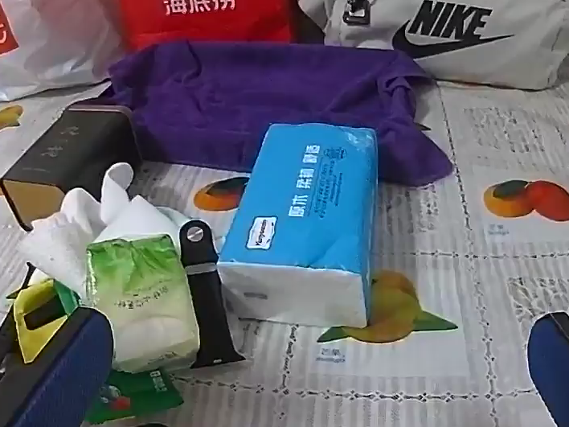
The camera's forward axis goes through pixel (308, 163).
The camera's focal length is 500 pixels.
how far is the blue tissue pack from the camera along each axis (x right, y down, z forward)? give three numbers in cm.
(-1.5, 4.8, 28.7)
